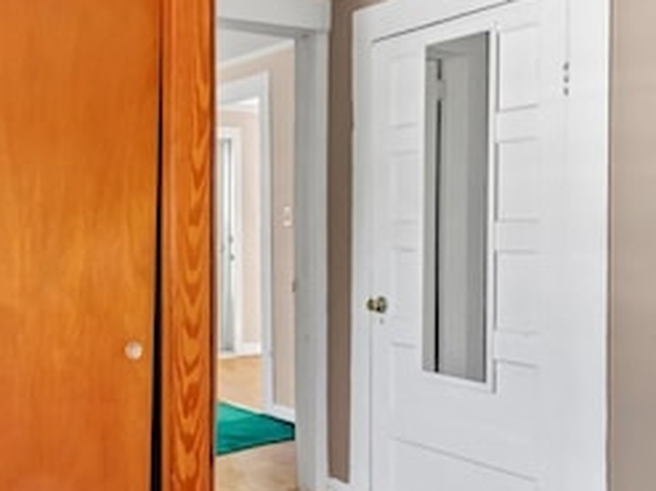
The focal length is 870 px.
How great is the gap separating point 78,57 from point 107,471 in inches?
47.7

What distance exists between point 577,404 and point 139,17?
71.9 inches

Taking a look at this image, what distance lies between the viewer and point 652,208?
9.06 feet

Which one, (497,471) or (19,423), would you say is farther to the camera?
(497,471)

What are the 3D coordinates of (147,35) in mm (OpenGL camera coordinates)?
(-546, 629, -2559)

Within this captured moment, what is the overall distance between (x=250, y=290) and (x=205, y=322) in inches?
210

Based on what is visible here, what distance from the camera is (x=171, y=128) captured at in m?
2.60

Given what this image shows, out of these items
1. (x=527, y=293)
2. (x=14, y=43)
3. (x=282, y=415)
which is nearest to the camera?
(x=14, y=43)

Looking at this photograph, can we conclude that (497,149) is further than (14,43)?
Yes

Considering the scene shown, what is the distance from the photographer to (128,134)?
8.25 feet

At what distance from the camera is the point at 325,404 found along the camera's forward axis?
13.0 ft

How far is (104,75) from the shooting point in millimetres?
2460

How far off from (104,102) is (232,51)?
10.7 feet

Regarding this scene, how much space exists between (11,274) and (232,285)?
569cm

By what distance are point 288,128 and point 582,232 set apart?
283cm

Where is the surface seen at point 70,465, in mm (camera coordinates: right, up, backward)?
(-742, -635, -2396)

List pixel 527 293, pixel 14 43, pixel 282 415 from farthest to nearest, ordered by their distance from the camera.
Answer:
pixel 282 415 → pixel 527 293 → pixel 14 43

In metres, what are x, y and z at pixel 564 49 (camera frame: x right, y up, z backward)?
(0.73, 0.63, -2.98)

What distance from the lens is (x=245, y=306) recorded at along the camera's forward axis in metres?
7.98

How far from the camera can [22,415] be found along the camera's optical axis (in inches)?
90.5

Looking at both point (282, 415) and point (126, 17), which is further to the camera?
point (282, 415)

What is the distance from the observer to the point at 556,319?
118 inches

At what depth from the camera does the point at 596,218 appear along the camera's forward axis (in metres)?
2.88
